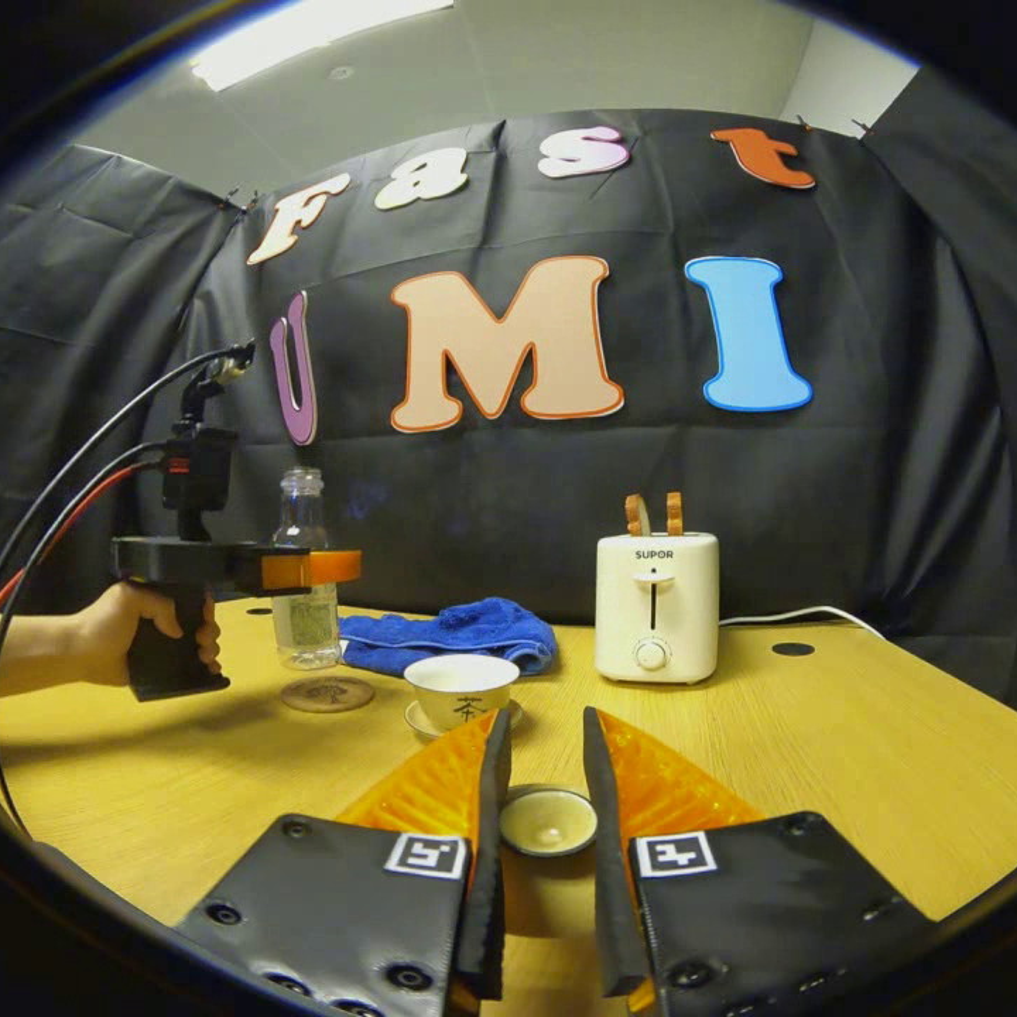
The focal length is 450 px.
the white toaster at 654,569 width (real)	0.124 metres.
camera-to-white toaster at 654,569 distance	0.417 metres.
the bottle at 308,651 depth estimate	0.348 metres.
